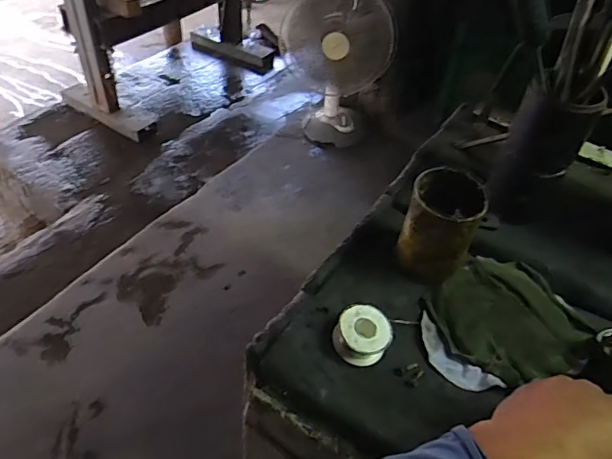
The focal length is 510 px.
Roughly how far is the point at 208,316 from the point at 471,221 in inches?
46.23

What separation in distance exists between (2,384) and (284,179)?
124.0 cm

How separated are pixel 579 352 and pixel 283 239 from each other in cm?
126.7

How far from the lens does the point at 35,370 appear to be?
142.4 cm

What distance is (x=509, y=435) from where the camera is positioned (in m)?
0.341

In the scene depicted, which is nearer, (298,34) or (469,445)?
(469,445)

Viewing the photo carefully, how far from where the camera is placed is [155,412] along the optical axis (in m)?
1.376

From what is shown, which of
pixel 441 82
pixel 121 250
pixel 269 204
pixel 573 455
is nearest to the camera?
pixel 573 455

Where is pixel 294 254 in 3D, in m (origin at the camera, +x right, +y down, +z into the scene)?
(-0.035, 0.078, 1.646)

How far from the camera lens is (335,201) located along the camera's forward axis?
195.0 cm

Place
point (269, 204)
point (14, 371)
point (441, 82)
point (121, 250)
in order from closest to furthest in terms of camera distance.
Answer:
point (14, 371) → point (121, 250) → point (269, 204) → point (441, 82)

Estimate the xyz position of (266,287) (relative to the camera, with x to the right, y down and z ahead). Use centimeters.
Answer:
(-11.8, 17.8, 156.7)

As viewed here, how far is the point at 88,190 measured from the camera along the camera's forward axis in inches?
93.81

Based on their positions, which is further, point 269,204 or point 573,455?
point 269,204

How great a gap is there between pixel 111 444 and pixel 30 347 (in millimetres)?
388

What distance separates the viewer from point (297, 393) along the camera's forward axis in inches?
19.06

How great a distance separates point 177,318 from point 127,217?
0.981 metres

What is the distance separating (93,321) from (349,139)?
143.2cm

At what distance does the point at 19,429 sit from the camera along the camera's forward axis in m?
1.307

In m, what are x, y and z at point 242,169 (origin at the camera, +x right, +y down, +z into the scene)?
(-0.284, -0.275, 2.298)

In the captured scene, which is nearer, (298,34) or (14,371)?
(14,371)

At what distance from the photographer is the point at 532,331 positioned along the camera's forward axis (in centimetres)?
52.8

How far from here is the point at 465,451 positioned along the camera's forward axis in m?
0.333
